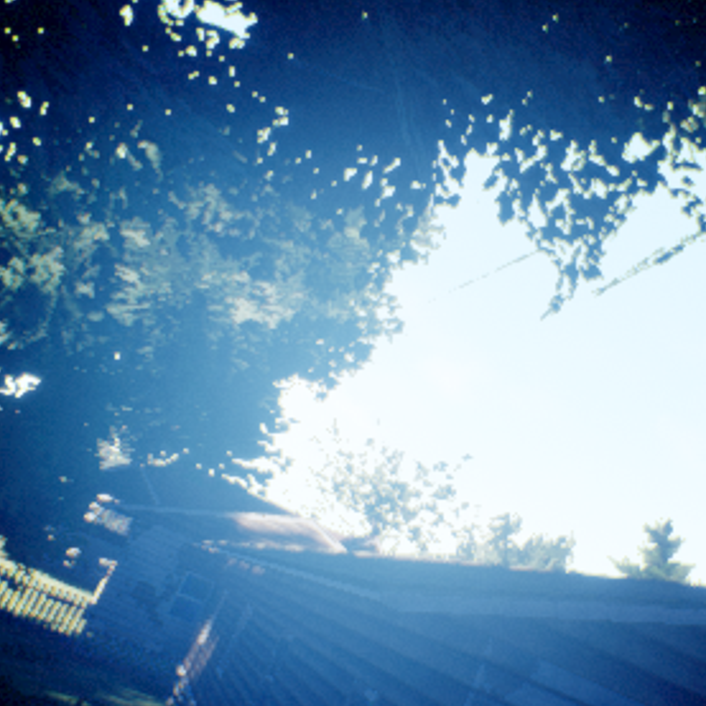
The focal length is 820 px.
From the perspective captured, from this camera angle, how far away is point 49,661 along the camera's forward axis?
23063mm

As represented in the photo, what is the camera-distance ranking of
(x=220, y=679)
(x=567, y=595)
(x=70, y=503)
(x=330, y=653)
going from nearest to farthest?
1. (x=567, y=595)
2. (x=330, y=653)
3. (x=220, y=679)
4. (x=70, y=503)

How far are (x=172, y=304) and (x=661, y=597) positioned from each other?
32781mm

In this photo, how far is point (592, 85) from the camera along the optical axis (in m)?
4.91

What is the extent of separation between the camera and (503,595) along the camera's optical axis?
628cm

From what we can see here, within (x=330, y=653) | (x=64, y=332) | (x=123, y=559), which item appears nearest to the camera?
(x=330, y=653)

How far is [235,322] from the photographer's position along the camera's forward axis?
4082cm

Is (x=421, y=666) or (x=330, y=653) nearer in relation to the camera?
(x=421, y=666)

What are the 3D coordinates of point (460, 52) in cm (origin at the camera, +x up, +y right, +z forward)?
(335, 125, 933)

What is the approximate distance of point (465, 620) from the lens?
6.78m

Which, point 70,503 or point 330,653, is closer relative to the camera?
point 330,653

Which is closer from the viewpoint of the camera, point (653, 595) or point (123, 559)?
point (653, 595)

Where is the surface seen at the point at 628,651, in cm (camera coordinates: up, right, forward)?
(-276, 254, 708)

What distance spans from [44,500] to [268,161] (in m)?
14.8

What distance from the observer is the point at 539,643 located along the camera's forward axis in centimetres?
689

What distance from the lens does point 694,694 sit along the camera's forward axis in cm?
716

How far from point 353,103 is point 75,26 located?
5.00 metres

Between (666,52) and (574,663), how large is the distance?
5325 millimetres

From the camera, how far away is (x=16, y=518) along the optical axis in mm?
21577

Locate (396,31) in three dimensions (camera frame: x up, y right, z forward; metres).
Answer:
(2.29, 0.35, 6.04)

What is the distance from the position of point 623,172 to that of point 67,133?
195 inches

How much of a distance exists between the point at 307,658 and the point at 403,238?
3677 cm

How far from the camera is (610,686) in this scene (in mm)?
6975
